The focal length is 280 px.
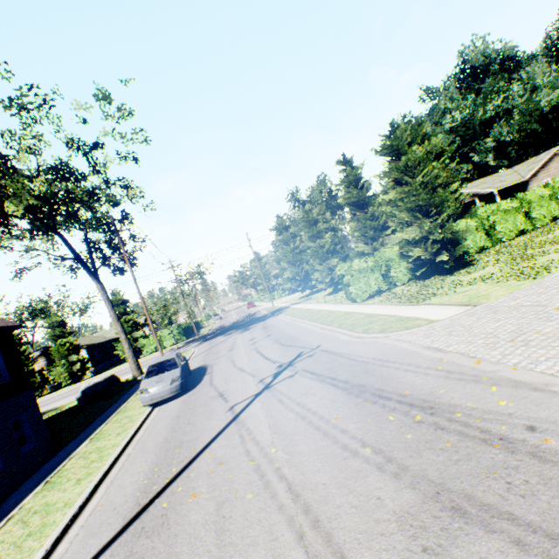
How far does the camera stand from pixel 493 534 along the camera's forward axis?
2.79 m

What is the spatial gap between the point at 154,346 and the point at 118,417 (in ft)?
96.8

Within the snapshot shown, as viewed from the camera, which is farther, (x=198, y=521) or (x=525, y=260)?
(x=525, y=260)

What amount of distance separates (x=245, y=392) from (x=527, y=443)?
7.61 metres

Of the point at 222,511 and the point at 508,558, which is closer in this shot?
the point at 508,558

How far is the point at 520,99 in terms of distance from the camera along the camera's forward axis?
50656 mm

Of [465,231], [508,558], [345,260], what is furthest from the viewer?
[345,260]

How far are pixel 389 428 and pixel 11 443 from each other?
16419mm

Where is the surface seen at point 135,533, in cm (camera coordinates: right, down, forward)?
(-244, 432, 475)

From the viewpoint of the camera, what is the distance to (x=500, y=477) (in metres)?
3.33

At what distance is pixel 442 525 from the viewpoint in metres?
3.05

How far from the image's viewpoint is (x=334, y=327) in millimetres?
14016

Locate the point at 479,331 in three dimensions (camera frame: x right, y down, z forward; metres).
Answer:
(5.29, 1.37, 7.38)

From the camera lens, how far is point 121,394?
18094 mm

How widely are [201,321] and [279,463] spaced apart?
221ft

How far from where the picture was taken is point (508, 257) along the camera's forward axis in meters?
15.2

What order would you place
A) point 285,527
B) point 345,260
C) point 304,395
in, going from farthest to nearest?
point 345,260
point 304,395
point 285,527

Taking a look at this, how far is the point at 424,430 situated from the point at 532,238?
1979 centimetres

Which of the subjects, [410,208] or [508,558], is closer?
[508,558]

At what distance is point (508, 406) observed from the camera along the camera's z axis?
440 centimetres

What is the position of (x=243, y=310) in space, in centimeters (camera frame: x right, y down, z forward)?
(-913, 781, 7038)

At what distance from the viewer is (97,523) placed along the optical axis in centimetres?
543

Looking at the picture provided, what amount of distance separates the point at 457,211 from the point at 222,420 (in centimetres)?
2460
